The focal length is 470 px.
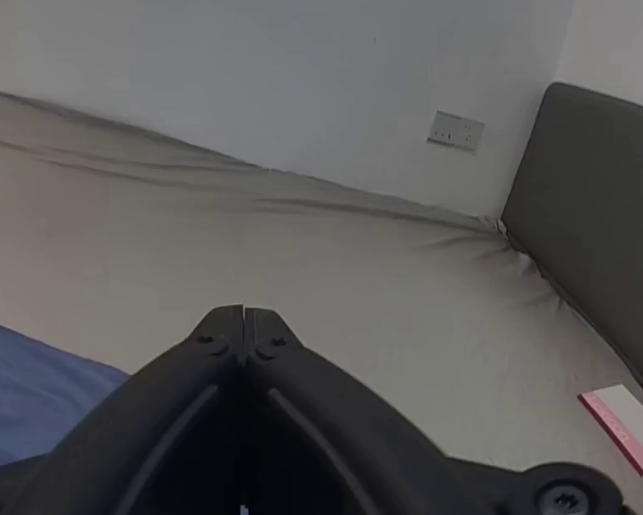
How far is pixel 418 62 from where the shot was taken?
1.281 m

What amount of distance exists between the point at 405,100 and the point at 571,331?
0.796 m

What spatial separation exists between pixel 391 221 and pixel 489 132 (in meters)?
0.470

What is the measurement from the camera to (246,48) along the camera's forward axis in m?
1.195

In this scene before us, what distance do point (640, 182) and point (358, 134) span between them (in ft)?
2.626

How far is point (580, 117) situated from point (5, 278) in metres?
1.388

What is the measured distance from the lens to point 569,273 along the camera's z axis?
3.762 ft

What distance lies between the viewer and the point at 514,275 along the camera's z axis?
47.33 inches

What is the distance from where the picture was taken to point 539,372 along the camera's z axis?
82.7cm

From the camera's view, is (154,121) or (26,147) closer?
(26,147)

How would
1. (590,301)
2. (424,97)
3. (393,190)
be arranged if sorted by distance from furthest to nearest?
(393,190) > (424,97) > (590,301)

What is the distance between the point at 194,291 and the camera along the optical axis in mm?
745

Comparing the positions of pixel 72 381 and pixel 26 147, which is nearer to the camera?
pixel 72 381

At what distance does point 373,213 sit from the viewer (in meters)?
1.291

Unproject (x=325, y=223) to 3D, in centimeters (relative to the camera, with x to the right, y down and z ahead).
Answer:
(1.0, -8.3, 114.7)

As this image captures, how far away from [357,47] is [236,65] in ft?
1.169

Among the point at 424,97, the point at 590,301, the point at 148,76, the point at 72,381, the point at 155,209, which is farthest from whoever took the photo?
the point at 424,97

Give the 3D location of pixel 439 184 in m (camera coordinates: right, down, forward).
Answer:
(0.385, -0.220, 1.485)

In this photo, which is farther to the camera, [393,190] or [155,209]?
[393,190]

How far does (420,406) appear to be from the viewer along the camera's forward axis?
67.4 centimetres

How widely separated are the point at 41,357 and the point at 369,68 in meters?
1.130

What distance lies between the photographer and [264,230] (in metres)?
1.014

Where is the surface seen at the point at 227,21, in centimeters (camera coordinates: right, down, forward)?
(-25.0, -64.3, 115.0)
